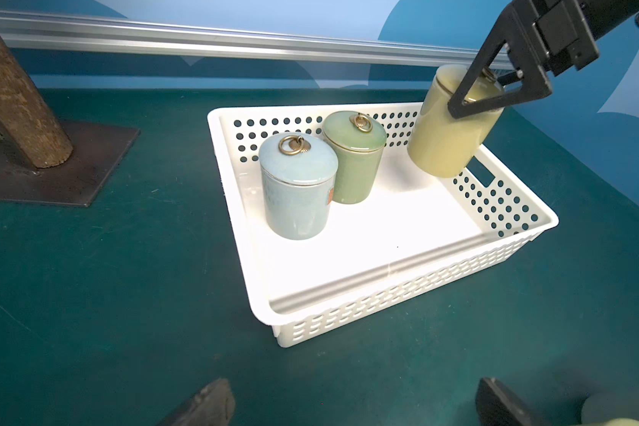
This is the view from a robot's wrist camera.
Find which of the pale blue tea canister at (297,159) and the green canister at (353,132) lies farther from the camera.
The green canister.
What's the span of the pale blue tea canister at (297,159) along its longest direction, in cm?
11 centimetres.
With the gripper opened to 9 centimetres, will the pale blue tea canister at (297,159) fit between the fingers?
Yep.
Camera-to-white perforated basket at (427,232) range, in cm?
34 centimetres.
